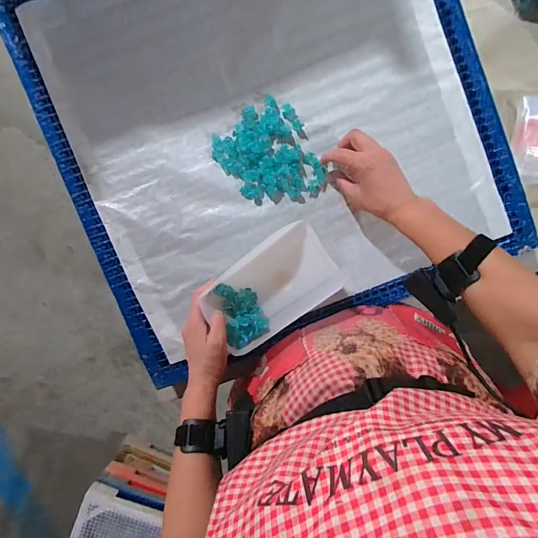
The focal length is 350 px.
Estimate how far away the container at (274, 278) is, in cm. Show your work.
Edges: (207, 321), (322, 244)
Real size ≈ 18.8 cm
Apparent size = sqrt((322 - 207)^2 + (321 - 244)^2) = 138 px
Depth = focal length * real size / apparent size = 350 * 18.8 / 138 = 47.7 cm
